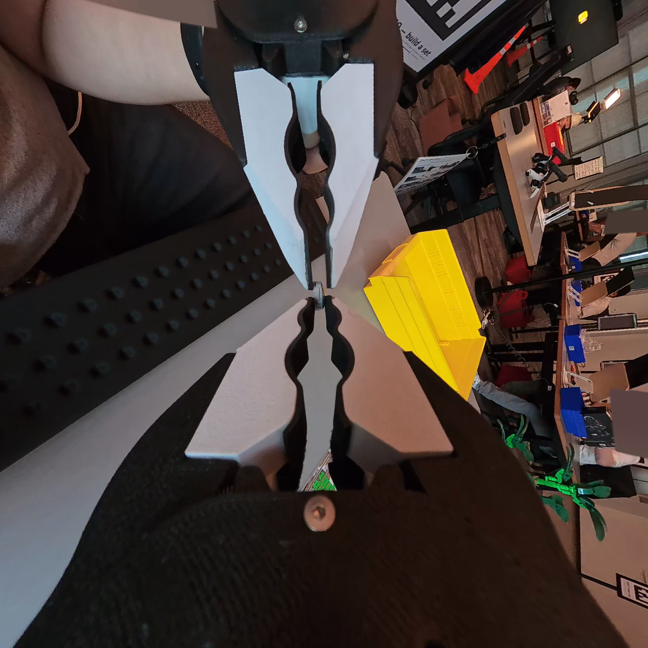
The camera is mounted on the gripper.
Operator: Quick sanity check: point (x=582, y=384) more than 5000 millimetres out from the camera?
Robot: No.
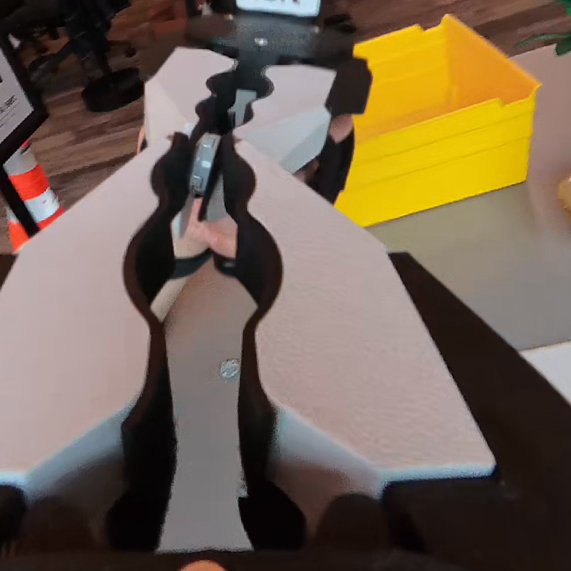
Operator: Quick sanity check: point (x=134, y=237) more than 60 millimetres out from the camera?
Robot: Yes.
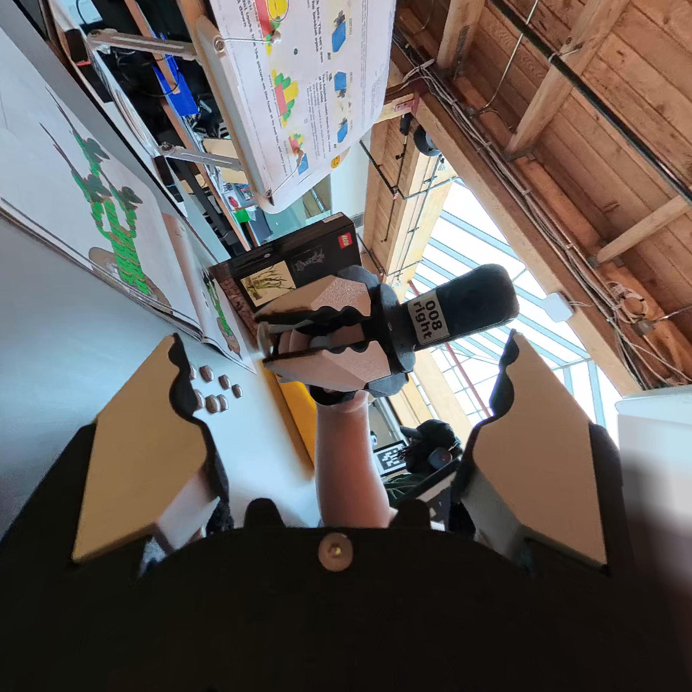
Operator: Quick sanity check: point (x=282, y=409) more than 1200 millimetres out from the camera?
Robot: No.
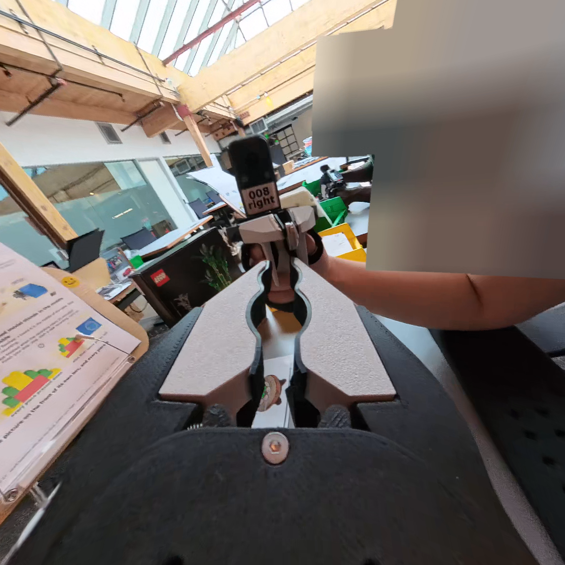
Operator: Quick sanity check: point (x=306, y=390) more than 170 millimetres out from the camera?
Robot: No.
